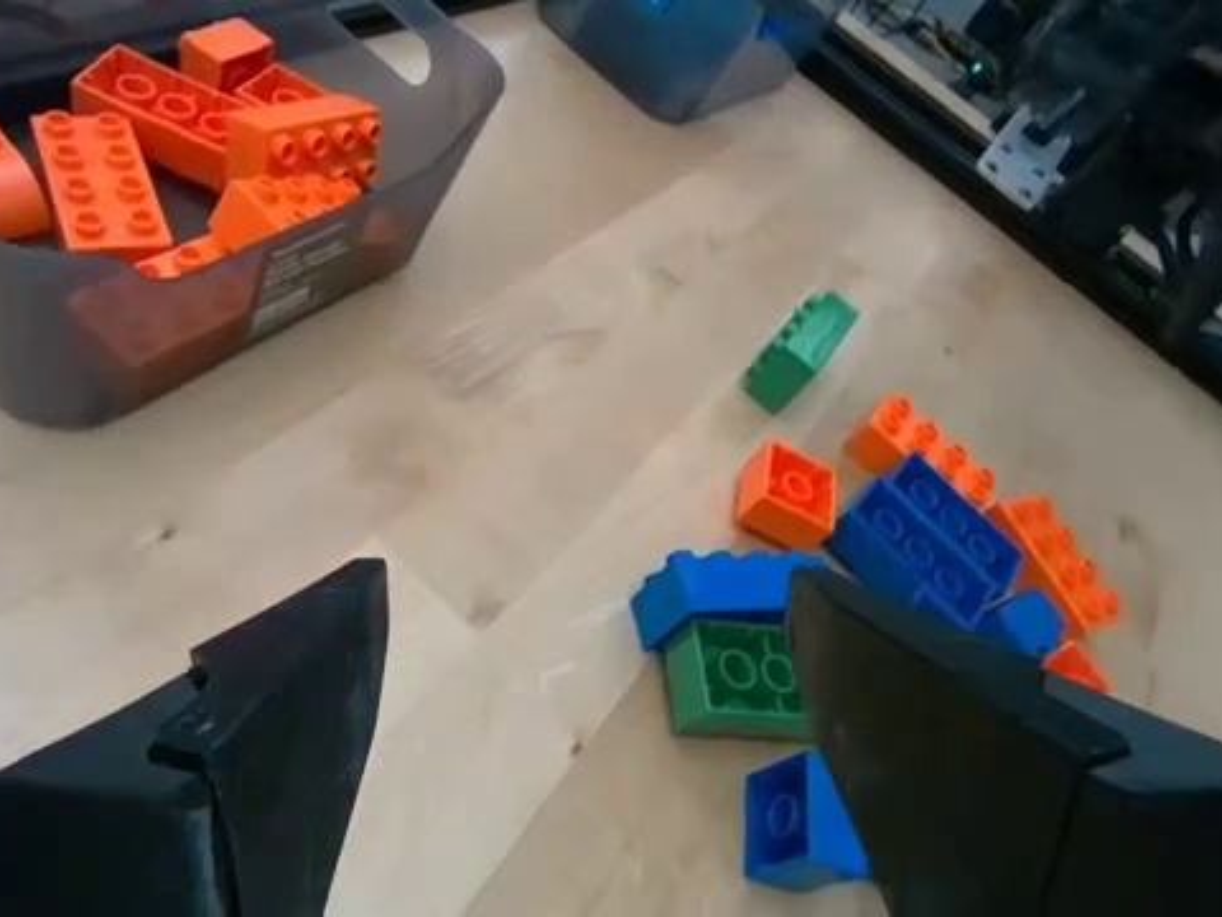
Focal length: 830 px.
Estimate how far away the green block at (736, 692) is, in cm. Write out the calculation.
True size: about 3.5 cm
Edges: (734, 734), (740, 624)
Size in pixels = sqrt((740 - 734)^2 + (734 - 624)^2) = 110 px
Distance = focal length * true size / size in pixels = 830 * 3.5 / 110 = 26.4 cm
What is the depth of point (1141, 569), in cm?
41.9
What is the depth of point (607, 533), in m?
0.306
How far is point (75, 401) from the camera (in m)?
0.238
